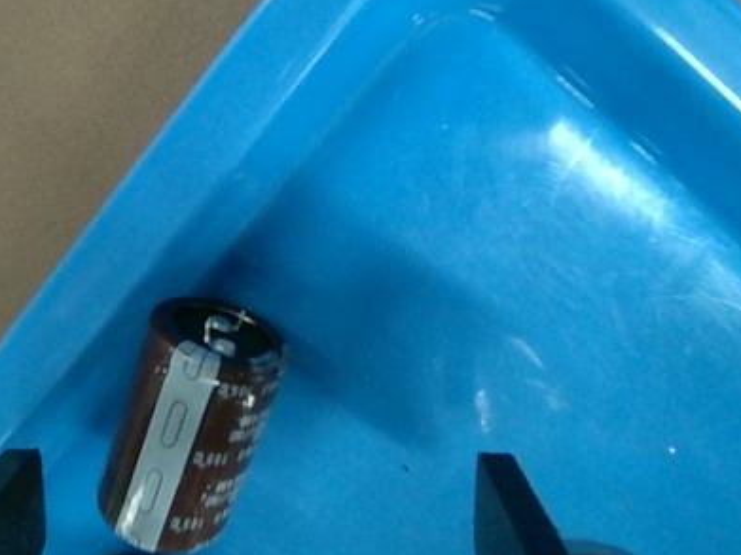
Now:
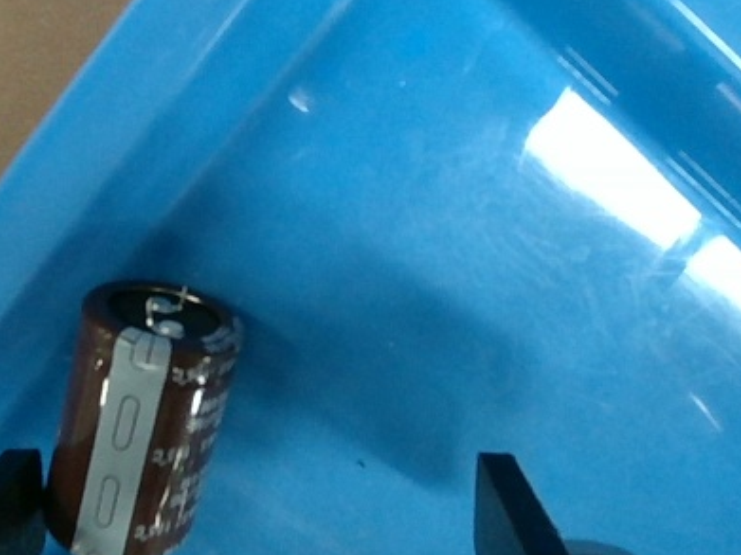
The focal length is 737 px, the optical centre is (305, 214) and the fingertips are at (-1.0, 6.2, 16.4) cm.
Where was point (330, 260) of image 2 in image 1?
[378, 282]
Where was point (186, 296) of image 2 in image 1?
[244, 317]
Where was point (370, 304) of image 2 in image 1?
[413, 321]
